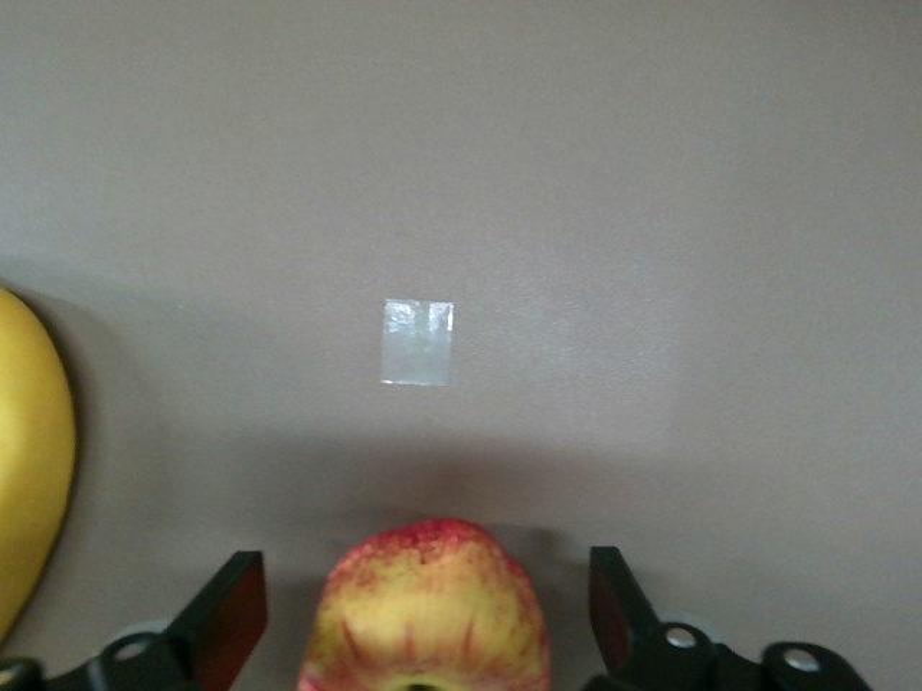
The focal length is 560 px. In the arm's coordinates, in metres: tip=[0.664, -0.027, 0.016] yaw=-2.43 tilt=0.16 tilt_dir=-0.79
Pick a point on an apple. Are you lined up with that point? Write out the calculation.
Apple: pixel (428, 606)
Going straight down, the gripper lands at: (430, 562)
Error right in the image ≈ 0.001 m
Error up in the image ≈ -0.005 m
Image right, in the arm's axes = (cos(yaw), sin(yaw)) = (cos(-2.43), sin(-2.43)) = (-0.757, -0.653)
Image up, in the arm's axes = (-sin(yaw), cos(yaw)) = (0.653, -0.757)
Move = error right × image right + error up × image up = 0.001 × (-0.757, -0.653) + (-0.005) × (0.653, -0.757) = (-0.004, 0.003) m
New position = tip + move = (0.664, -0.027) + (-0.004, 0.003) = (0.660, -0.024) m
Length of the move = √((-0.004)² + 0.003²) = 0.005 m
Lined up (within 0.02 m)? 0.005 < 0.02, so yes
